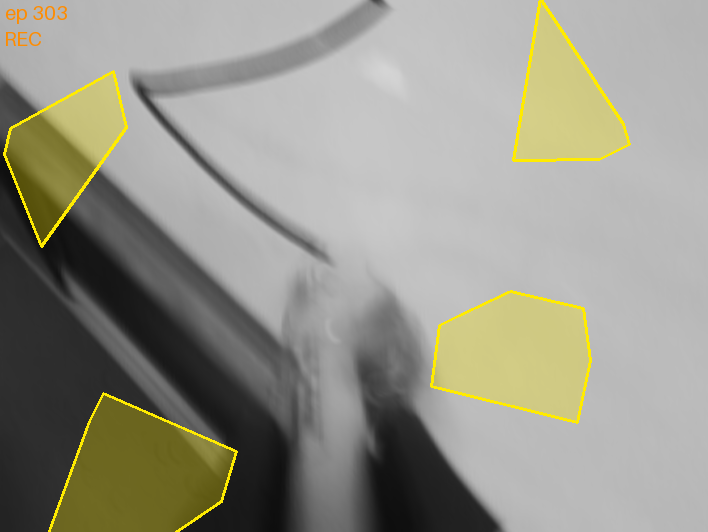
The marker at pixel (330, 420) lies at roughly 11.3 cm from the camera.
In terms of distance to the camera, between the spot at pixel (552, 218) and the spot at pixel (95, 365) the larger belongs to the spot at pixel (95, 365).
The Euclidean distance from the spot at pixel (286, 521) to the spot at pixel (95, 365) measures 114.8 cm.
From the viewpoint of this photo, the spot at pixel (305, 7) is 21.4 cm away.
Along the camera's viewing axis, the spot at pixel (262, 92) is 22.3 cm out.
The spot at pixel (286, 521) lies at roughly 9.4 cm from the camera.
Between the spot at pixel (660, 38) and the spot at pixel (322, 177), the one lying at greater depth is the spot at pixel (322, 177).
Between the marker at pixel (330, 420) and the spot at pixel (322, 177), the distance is 11.3 cm.
